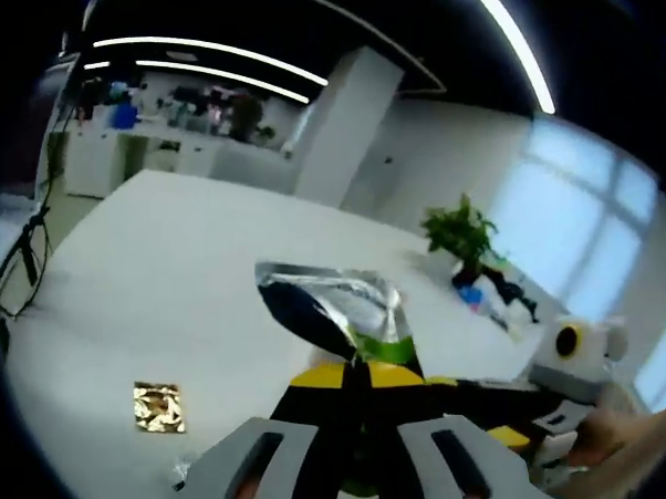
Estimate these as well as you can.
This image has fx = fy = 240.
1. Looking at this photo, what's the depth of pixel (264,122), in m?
4.73 m
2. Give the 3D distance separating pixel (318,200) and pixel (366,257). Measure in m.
2.34 m
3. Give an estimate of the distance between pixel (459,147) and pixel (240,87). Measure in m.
4.67 m
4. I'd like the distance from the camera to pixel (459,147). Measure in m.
2.27 m
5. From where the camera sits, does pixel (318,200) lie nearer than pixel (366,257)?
no
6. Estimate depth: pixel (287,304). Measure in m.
0.12 m
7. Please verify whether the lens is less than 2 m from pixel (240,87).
no
